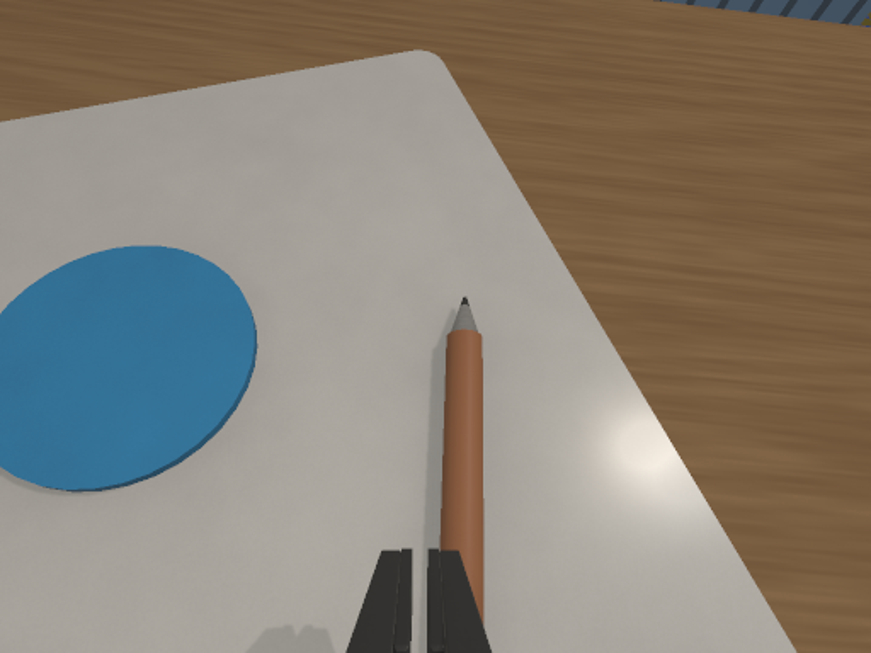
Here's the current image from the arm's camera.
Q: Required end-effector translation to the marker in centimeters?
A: 1 cm to the right; 1 cm up; 5 cm forward
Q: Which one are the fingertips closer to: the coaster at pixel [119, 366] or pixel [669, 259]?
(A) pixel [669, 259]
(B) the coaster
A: B
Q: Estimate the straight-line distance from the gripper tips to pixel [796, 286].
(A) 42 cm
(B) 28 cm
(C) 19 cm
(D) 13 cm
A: C
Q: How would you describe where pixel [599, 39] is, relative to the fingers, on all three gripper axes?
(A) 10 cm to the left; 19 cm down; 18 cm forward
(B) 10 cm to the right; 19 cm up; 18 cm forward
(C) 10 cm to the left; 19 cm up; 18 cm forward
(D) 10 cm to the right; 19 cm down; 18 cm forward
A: B
